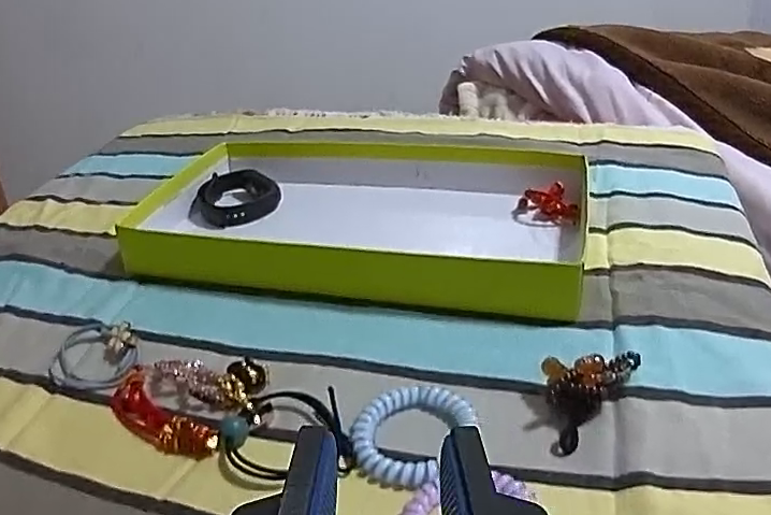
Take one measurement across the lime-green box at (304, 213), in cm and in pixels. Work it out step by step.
Physical size ≈ 29.0 cm
Opposite edges: (142, 200), (584, 237)
Apparent size = √((584 − 142)² + (237 − 200)²) = 444 px
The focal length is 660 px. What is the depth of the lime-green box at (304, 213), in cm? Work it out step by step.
Depth = focal length × physical size ÷ apparent size = 660 × 29.0 ÷ 444 = 43.1 cm
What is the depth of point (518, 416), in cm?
27.6
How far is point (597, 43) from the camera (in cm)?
79.0
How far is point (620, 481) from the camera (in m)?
0.239
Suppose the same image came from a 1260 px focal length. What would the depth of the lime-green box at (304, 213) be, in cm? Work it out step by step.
Depth = focal length × physical size ÷ apparent size = 1260 × 29.0 ÷ 444 = 82.3 cm
